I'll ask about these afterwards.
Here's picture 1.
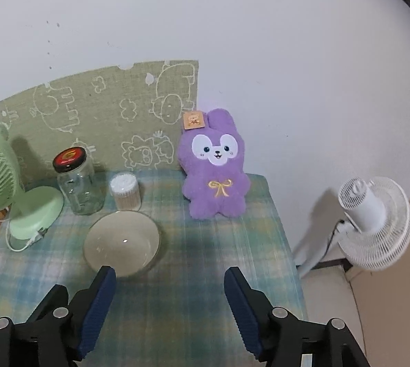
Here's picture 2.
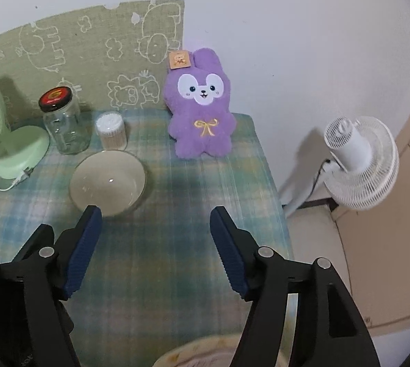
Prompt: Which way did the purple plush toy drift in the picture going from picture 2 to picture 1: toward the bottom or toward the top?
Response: Toward the bottom

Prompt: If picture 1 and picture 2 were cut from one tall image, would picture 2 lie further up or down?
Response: Down

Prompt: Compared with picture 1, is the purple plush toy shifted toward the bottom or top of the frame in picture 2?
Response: Top

